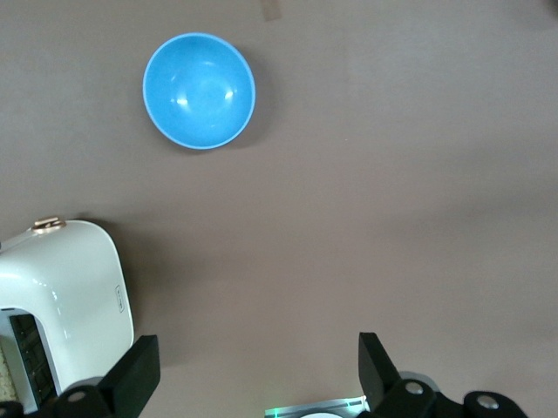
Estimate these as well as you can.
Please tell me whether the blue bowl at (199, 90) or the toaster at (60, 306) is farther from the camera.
The blue bowl.
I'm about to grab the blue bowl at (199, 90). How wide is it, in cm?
Approx. 13.6 centimeters.
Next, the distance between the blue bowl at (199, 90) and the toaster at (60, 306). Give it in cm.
Approx. 30.2 centimeters.
